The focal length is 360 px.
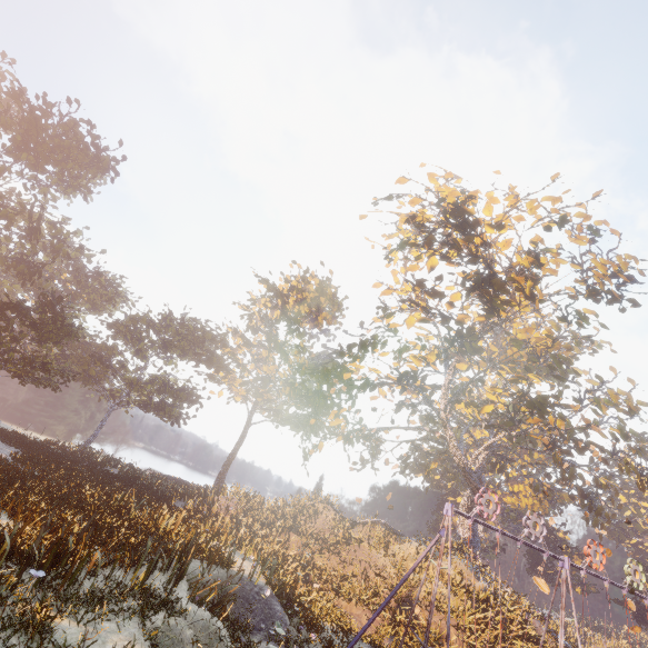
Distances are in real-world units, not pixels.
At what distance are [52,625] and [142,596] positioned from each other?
2.53 metres

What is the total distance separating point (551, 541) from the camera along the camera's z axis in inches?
2060

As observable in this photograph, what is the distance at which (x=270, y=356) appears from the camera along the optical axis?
4223cm

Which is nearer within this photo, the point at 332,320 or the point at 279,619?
the point at 279,619

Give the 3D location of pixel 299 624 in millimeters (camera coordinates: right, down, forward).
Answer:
(-951, 11714, 14116)

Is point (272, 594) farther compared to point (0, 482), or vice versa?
point (272, 594)

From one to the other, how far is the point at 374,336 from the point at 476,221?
360 inches

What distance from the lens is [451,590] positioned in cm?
2077

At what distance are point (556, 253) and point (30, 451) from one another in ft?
109

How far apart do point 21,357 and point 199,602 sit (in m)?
21.2

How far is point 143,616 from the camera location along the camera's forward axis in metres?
7.86

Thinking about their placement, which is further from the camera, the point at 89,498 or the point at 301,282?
the point at 301,282

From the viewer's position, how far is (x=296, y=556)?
22.7 meters

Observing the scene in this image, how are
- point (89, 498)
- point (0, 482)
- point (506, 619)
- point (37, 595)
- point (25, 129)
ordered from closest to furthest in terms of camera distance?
point (37, 595)
point (0, 482)
point (89, 498)
point (506, 619)
point (25, 129)

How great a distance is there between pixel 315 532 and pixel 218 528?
7158 millimetres

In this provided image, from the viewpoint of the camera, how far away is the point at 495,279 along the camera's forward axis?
69.6 feet

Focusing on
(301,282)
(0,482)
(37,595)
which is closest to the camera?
(37,595)

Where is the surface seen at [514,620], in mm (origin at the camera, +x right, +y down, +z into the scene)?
(10978, 17100, 20967)

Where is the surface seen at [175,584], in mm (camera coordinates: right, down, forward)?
(-3958, 6905, 9549)

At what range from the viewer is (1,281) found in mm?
34382

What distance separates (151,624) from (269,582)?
1134cm

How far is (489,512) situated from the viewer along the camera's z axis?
46.4ft

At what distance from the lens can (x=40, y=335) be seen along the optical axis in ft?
71.4
